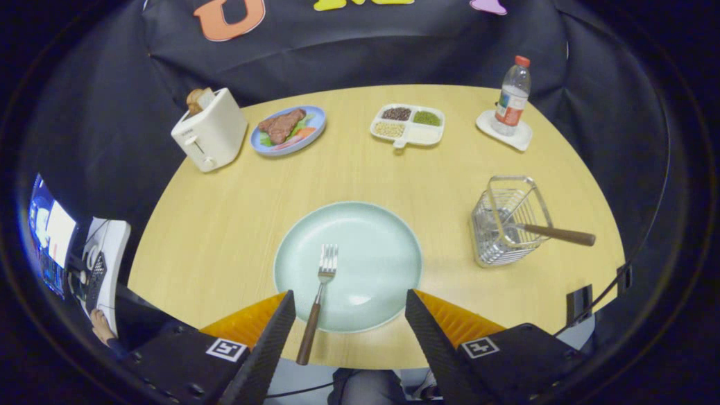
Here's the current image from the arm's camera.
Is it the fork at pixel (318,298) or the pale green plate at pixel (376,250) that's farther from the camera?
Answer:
the pale green plate
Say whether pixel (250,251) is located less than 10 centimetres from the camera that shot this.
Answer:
no
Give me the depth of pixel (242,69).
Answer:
64.4 centimetres
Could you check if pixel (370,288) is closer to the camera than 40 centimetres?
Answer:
yes
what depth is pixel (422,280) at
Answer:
27.7 centimetres
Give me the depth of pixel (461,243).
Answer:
29.9 centimetres
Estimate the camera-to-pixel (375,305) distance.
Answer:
25.6 centimetres
